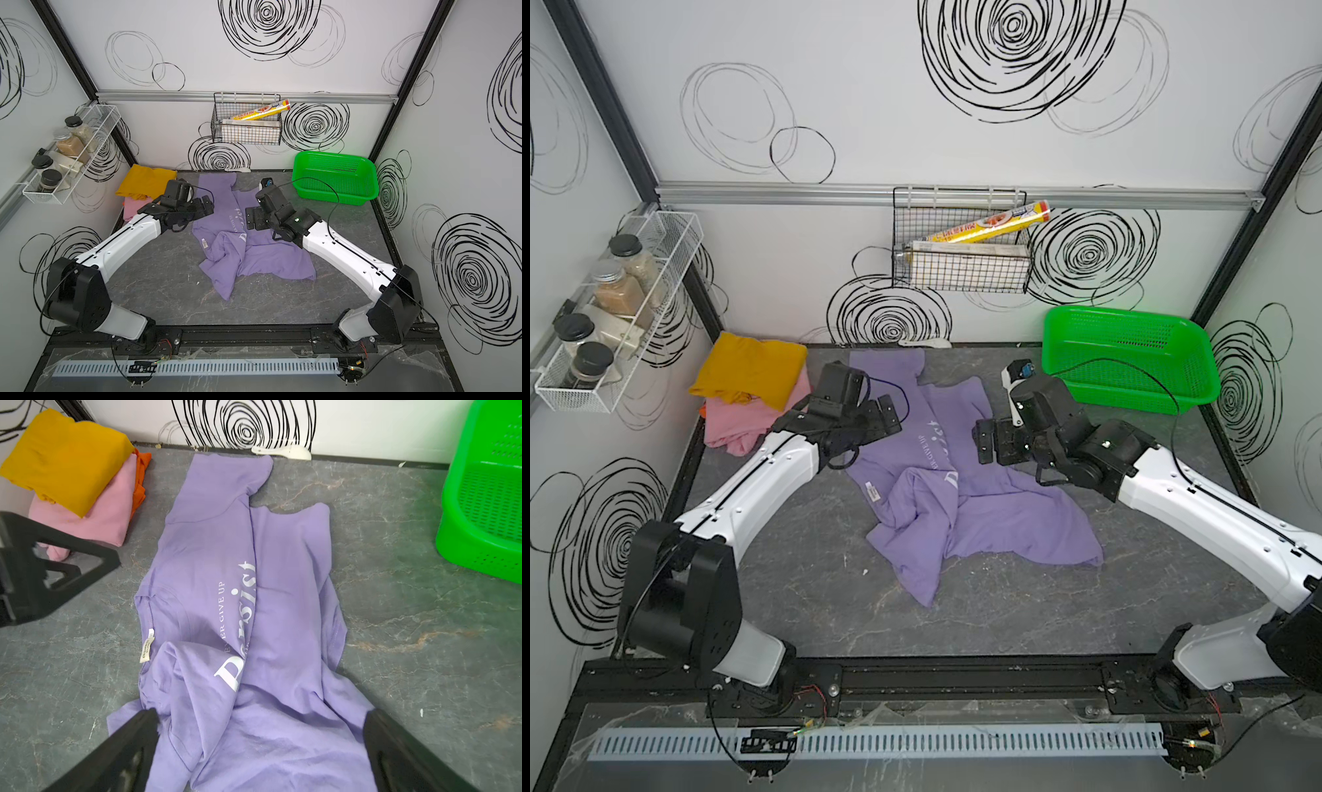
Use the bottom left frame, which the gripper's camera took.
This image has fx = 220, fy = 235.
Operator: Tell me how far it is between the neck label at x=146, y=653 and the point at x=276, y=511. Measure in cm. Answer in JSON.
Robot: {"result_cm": 32.4}
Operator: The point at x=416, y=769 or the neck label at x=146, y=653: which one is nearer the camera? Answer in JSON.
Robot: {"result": "point at x=416, y=769"}
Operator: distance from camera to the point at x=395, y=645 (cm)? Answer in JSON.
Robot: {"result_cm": 30.6}
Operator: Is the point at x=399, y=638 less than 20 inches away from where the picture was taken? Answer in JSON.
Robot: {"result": true}
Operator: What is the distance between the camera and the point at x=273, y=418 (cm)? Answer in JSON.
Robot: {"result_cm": 44.5}
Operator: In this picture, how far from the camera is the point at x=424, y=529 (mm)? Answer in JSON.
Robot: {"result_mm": 356}
